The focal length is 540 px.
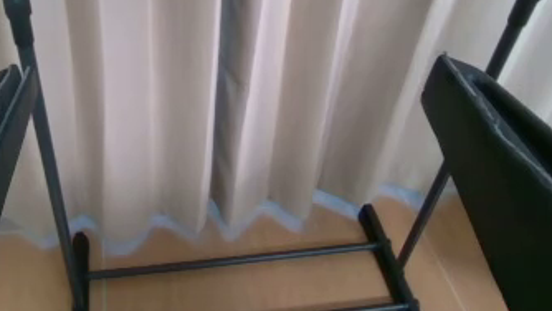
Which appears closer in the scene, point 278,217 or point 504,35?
point 504,35

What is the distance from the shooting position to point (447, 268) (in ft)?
4.831

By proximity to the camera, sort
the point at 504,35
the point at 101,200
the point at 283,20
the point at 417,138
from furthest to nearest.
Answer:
1. the point at 417,138
2. the point at 101,200
3. the point at 283,20
4. the point at 504,35

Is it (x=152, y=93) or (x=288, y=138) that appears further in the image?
(x=288, y=138)

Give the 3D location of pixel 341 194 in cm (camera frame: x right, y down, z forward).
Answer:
(17.0, 10.0, 153.0)

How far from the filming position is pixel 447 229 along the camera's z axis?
1.561 metres

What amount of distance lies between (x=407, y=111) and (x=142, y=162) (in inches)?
24.22

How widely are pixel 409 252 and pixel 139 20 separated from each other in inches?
31.91

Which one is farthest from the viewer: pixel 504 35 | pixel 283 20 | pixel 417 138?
pixel 417 138

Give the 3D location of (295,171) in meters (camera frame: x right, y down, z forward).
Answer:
(0.041, 0.034, 1.354)

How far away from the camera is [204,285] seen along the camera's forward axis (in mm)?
1337

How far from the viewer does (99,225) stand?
4.329 ft

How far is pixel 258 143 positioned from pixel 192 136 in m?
0.166

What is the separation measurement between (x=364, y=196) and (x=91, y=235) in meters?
0.718

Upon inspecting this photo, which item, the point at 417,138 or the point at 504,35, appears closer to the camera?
the point at 504,35

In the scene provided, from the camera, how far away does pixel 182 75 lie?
1055mm

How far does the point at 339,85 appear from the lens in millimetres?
1244

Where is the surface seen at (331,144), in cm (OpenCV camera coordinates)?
(13.5, -3.1, 141.8)

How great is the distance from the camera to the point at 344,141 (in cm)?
139.0

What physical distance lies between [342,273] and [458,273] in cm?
29.0

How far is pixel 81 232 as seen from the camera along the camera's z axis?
1357 millimetres

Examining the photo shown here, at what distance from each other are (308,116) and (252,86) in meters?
0.181

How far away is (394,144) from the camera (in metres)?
1.367
